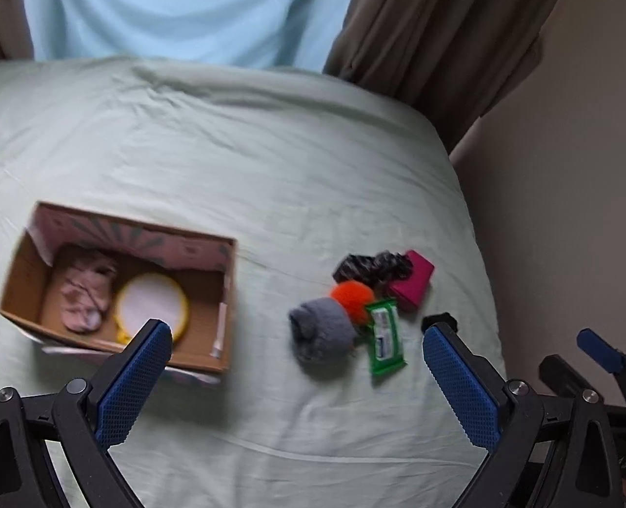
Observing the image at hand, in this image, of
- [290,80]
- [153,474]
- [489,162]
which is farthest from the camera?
[489,162]

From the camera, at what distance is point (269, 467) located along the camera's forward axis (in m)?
0.329

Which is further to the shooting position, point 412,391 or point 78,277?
point 412,391

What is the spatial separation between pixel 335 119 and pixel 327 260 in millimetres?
378

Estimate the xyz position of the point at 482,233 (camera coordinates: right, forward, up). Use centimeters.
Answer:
(52.7, 82.6, 5.8)

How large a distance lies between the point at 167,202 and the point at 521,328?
875 mm

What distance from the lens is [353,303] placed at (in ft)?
1.433

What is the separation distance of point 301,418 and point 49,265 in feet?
1.445

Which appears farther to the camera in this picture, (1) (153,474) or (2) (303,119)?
(2) (303,119)

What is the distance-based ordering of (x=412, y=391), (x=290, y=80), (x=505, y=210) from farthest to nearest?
(x=505, y=210)
(x=290, y=80)
(x=412, y=391)

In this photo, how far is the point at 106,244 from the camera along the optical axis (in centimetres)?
37.1

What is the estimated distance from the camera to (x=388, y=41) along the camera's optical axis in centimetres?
63.8

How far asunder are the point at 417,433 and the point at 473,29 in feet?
3.385

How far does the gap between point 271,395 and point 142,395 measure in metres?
0.336

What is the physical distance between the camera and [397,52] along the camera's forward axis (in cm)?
68.8

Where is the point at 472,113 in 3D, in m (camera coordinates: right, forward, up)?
(0.536, 0.816, 0.456)

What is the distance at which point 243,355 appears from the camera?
399 millimetres

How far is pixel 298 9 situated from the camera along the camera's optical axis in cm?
72.2

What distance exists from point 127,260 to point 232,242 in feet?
0.602

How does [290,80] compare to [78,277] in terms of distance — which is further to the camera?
[290,80]

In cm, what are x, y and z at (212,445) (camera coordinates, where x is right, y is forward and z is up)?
(-12.9, 32.3, -25.7)

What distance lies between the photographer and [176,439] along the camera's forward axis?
12.25 inches

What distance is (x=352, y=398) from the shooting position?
1.355 ft
